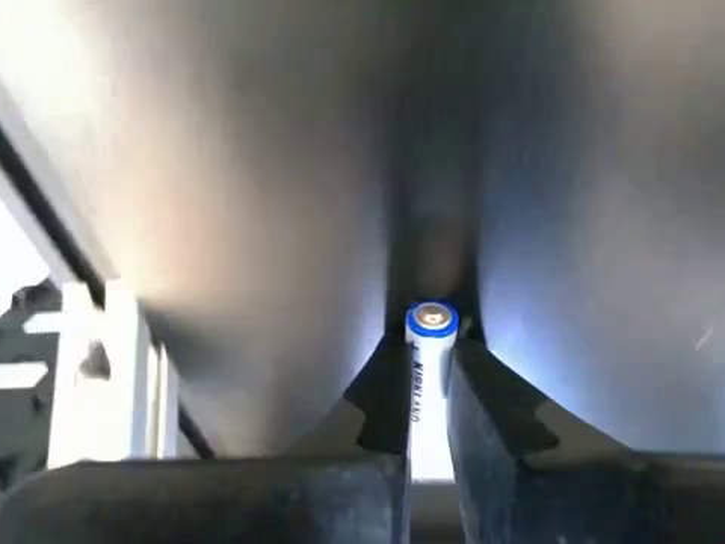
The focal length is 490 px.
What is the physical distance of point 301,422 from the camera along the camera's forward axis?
12.9 centimetres

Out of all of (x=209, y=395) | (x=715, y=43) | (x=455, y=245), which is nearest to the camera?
(x=715, y=43)

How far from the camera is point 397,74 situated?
72mm

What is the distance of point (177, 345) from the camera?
11.5cm

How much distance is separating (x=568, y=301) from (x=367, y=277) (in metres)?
0.04

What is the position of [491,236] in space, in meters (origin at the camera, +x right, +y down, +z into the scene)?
(0.023, -0.006, 0.087)

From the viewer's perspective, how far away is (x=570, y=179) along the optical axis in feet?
0.26

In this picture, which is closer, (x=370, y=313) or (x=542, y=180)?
(x=542, y=180)

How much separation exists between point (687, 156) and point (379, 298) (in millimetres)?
59

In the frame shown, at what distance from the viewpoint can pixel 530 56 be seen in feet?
0.23

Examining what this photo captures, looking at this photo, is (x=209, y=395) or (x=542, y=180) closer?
(x=542, y=180)

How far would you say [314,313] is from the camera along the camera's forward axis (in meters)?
0.10

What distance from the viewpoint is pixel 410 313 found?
9.6cm

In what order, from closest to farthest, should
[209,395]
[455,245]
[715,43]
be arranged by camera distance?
[715,43] < [455,245] < [209,395]

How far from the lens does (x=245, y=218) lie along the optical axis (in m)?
0.09

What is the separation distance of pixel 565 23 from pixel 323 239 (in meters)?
0.05

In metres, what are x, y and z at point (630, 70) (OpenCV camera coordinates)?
(0.039, -0.029, 0.068)

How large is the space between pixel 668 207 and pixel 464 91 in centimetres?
4.0

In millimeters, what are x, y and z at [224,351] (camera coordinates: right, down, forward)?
(-32, 18, 115)

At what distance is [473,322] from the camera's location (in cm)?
10.0

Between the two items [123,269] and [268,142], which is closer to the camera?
[268,142]
